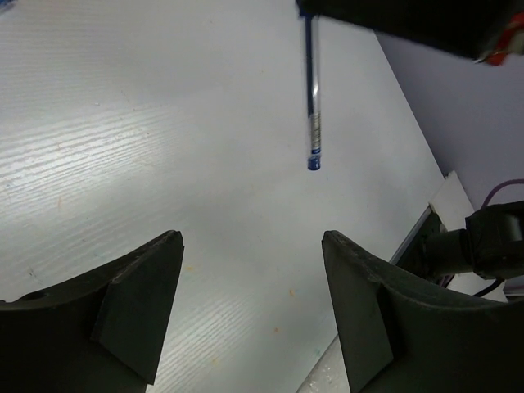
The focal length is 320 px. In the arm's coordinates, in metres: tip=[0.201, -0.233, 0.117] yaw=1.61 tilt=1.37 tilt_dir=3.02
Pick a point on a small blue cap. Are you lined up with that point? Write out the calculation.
Small blue cap: at (313, 163)
Spot straight below the gripper: (161, 273)
Error right in the image ≈ 0.045 m
Error up in the image ≈ 0.056 m
Image right, in the arm's axes = (cos(yaw), sin(yaw)) = (cos(1.61), sin(1.61)) = (-0.039, 0.999)
Image up, in the arm's axes = (-sin(yaw), cos(yaw)) = (-0.999, -0.039)
Move = error right * image right + error up * image up = 0.045 * (-0.039, 0.999) + 0.056 * (-0.999, -0.039) = (-0.058, 0.043) m
New position = tip + move = (0.201, -0.233) + (-0.058, 0.043) = (0.143, -0.190) m
Length of the move = sqrt((-0.058)^2 + 0.043^2) = 0.072 m
Lined up (within 0.02 m)? 0.072 >= 0.02, so no
